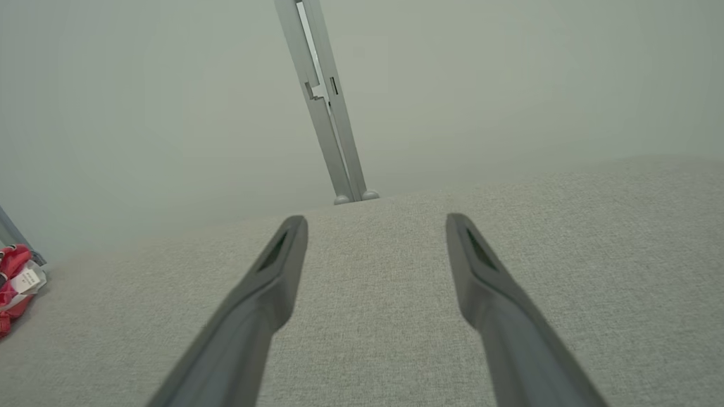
[request] Give the depth of the post at (321, 86) relative to the camera.
[reply] ~70.6 cm
[request] Give the depth of the spot at pixel (445, 364) relative to the camera.
[reply] ~23.7 cm
[request] Give the depth of the spot at pixel (144, 36) relative to the camera.
[reply] ~69.2 cm
[request] Give the depth of the spot at pixel (682, 46) relative to the camera.
[reply] ~59.4 cm
